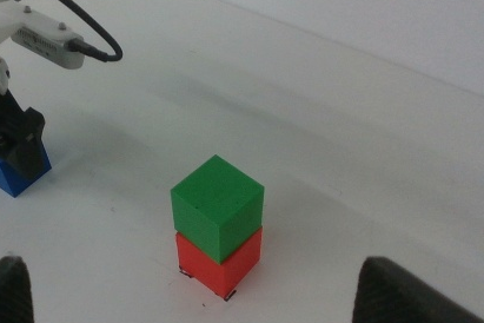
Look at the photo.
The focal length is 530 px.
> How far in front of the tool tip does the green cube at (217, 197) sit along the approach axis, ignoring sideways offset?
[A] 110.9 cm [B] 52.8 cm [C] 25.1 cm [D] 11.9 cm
[C] 25.1 cm
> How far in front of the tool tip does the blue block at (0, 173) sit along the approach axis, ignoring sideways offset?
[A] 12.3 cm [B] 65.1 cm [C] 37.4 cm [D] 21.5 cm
[C] 37.4 cm
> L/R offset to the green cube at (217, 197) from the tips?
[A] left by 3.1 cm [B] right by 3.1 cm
[B] right by 3.1 cm
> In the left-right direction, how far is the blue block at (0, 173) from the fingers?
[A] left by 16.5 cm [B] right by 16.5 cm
[A] left by 16.5 cm
